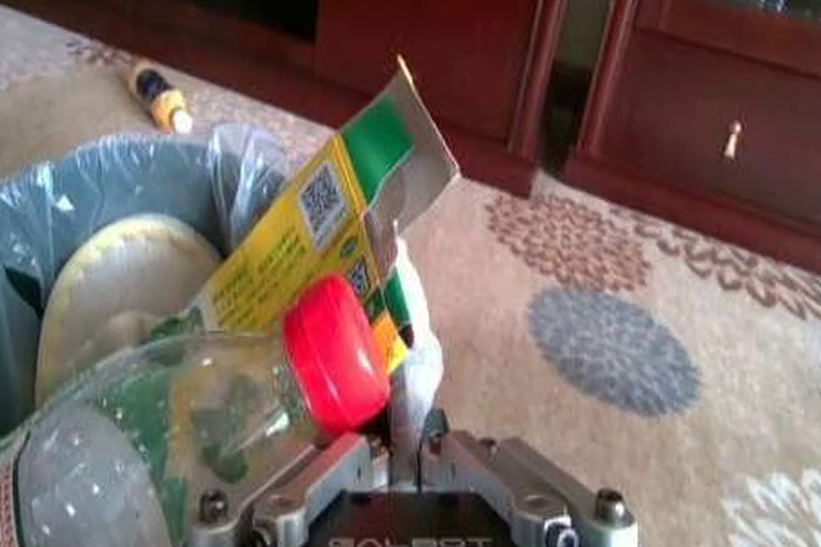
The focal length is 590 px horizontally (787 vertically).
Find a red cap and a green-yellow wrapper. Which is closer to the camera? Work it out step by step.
Red cap: at (333, 351), depth ≈ 15.7 cm
Green-yellow wrapper: at (318, 211), depth ≈ 21.9 cm
Depths: 15.7 < 21.9
Closer: red cap
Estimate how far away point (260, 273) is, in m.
0.229
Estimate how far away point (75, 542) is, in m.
0.145
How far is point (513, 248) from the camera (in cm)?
104.4
